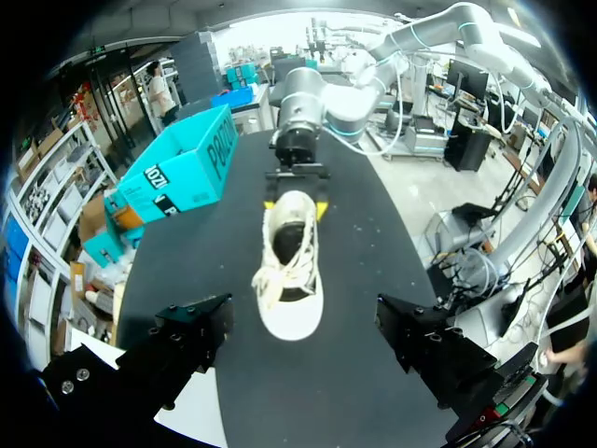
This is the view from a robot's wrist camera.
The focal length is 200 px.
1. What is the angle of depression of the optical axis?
50°
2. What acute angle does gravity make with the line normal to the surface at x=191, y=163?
89°
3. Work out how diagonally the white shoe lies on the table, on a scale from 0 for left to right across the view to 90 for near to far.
86°
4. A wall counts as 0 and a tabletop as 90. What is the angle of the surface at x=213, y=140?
0°
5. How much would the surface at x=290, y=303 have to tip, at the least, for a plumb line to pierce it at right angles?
24°
